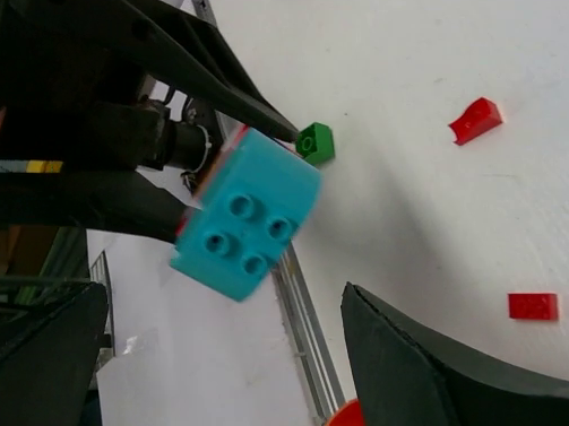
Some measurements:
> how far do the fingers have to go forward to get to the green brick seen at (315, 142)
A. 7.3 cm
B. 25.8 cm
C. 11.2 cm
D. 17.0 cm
B. 25.8 cm
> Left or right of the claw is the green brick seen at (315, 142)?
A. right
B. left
A. right
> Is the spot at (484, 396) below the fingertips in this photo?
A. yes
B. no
A. yes
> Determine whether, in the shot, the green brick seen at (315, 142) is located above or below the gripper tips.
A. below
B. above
B. above
